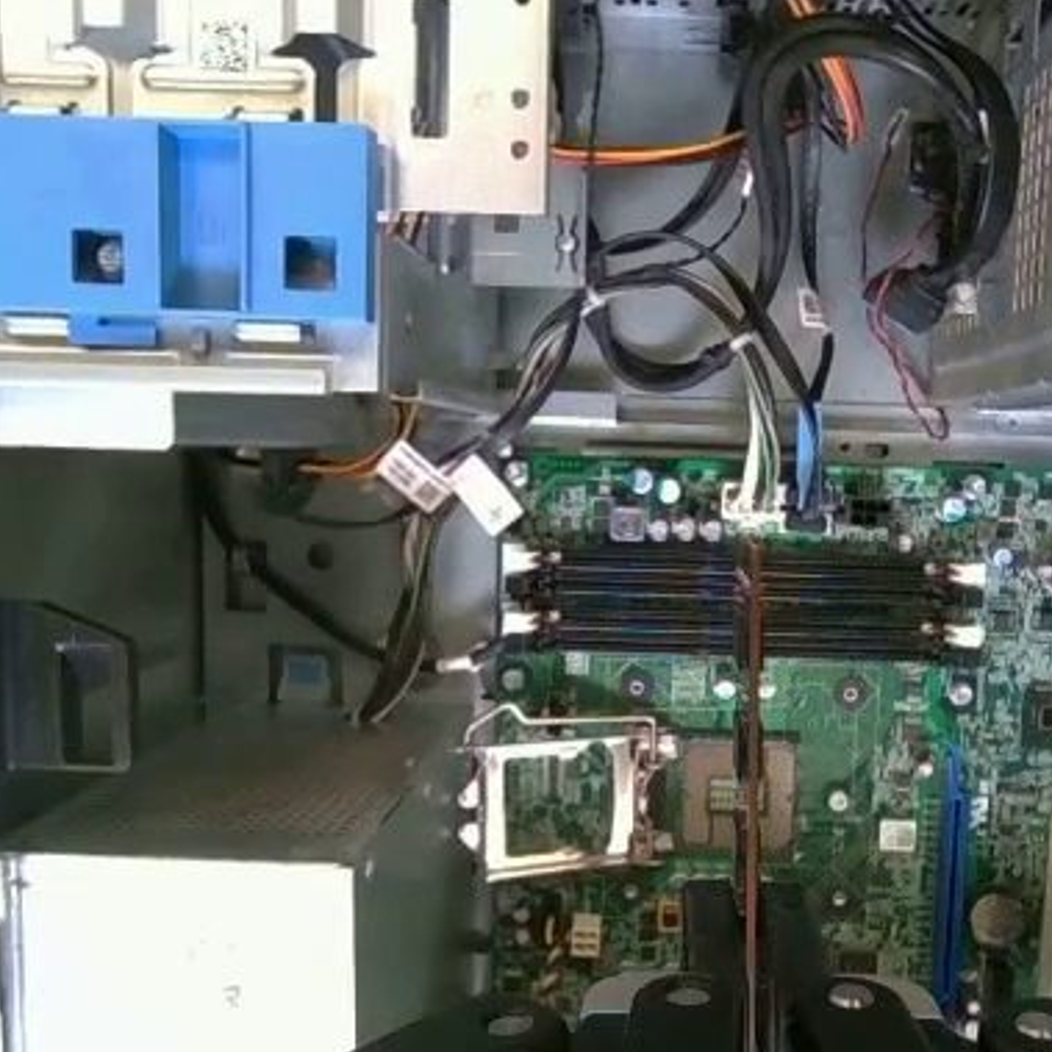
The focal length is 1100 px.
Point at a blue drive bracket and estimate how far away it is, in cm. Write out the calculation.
Location: (120, 226)
Edge pixels: (166, 320), (173, 120)
Size in the image = √((173 - 166)² + (320 - 120)²) = 200 px
True size ≈ 4.0 cm
Depth = focal length · true size / size in the image = 1100 · 4.0 / 200 = 22.0 cm
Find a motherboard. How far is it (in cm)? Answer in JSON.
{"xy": [983, 628], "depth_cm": 38.2}
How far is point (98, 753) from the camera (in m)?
0.25
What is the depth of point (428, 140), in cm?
22.4
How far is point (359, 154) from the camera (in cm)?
21.6
